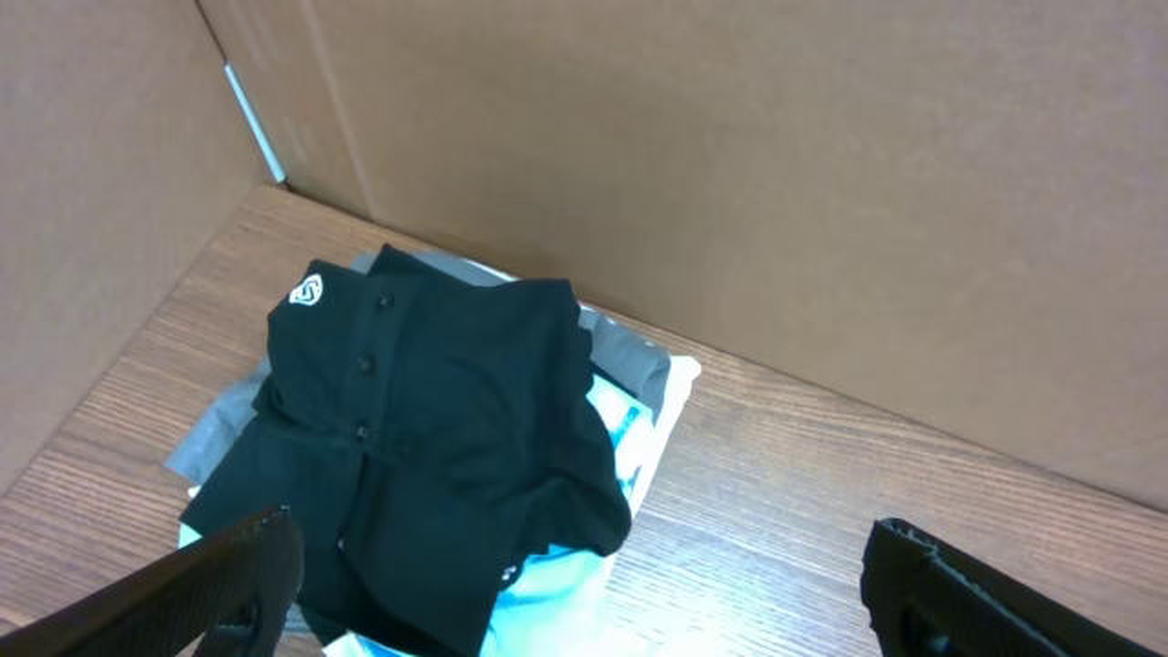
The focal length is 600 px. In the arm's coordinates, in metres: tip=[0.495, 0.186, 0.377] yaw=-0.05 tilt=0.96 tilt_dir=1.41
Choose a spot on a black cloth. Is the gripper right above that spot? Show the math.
Black cloth: at (424, 438)
Going straight down, the gripper lands at: (504, 618)
Offset right in the picture ≈ -0.055 m
Offset up in the picture ≈ 0.089 m
Picture right, in the arm's axes = (cos(yaw), sin(yaw)) = (cos(-0.05), sin(-0.05)) = (0.999, -0.050)
Picture up, in the arm's axes = (-sin(yaw), cos(yaw)) = (0.050, 0.999)
Move = offset right × picture right + offset up × picture up = -0.055 × (0.999, -0.050) + 0.089 × (0.050, 0.999) = (-0.050, 0.092) m
New position = tip + move = (0.495, 0.186) + (-0.050, 0.092) = (0.445, 0.278) m
Length of the move = √((-0.050)² + 0.092²) = 0.105 m
Lined up (within 0.02 m)? 0.105 ≥ 0.02, so no
